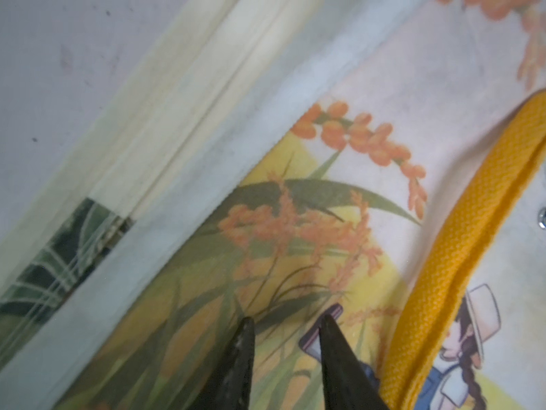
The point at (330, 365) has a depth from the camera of seventy-five millimetres.
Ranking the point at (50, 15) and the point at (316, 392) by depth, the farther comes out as the point at (316, 392).
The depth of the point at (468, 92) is eighty-nine millimetres.
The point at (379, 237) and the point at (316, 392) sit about seventy-three millimetres from each other.
